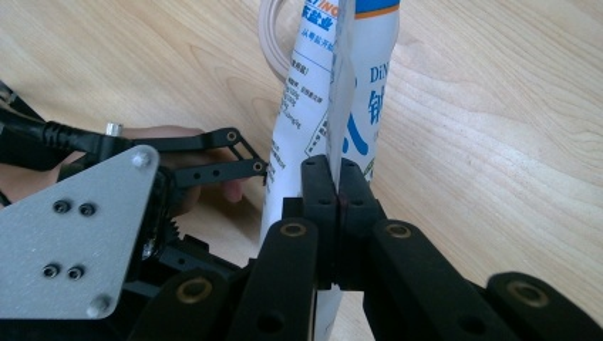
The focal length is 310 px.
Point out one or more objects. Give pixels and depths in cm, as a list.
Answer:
- pouch (313,107): 13.4 cm

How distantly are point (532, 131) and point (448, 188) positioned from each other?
0.082 m

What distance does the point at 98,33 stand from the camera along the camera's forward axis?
0.282 m

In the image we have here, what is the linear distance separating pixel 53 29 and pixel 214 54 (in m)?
0.157

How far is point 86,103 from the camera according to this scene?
281 mm

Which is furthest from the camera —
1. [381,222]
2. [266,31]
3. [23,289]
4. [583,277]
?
[583,277]

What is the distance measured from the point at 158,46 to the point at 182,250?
20.1cm

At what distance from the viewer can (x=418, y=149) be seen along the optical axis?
256 mm

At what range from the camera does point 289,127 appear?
5.62 inches

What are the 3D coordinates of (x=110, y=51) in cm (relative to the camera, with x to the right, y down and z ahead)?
(-17.4, -10.8, 28.0)

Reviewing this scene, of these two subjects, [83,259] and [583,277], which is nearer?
[83,259]

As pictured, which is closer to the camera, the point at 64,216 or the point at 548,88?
the point at 64,216

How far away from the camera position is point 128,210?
125 mm

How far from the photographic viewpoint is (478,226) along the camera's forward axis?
25.1cm

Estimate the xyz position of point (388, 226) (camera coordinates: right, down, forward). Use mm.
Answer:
(21, 14, 75)

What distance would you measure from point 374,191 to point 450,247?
0.077 m

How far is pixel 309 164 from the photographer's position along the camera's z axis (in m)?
0.118

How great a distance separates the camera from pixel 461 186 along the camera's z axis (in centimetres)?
25.3
